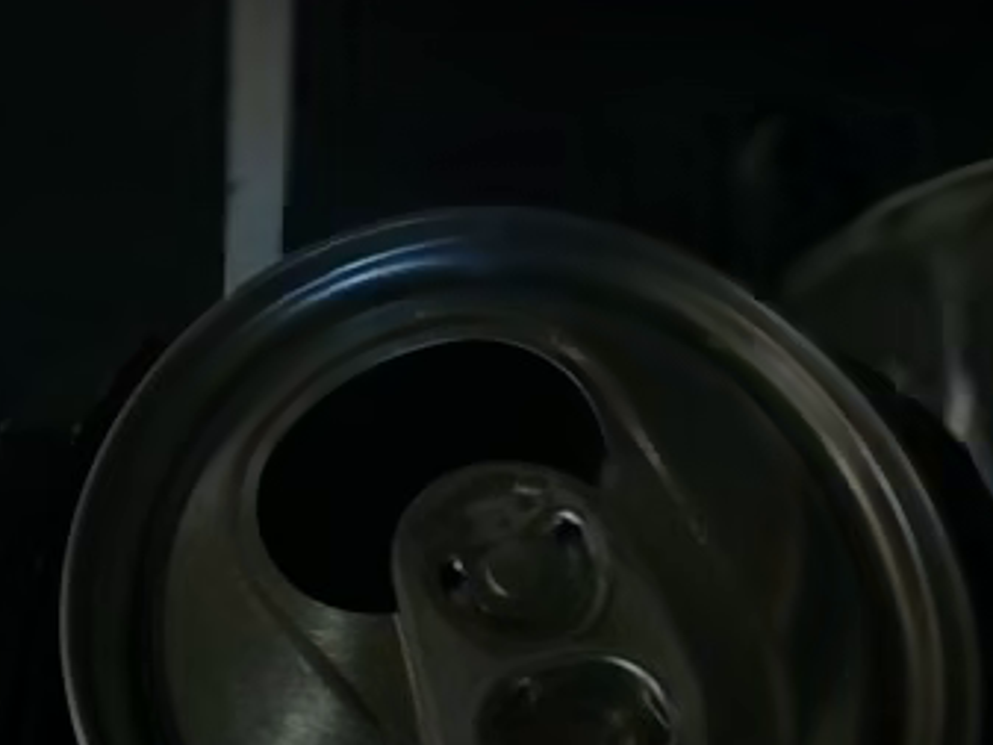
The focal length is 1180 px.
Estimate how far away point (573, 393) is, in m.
0.086
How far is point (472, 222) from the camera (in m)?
0.088
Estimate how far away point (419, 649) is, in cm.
7.5
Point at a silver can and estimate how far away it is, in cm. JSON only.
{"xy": [517, 613], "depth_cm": 7.6}
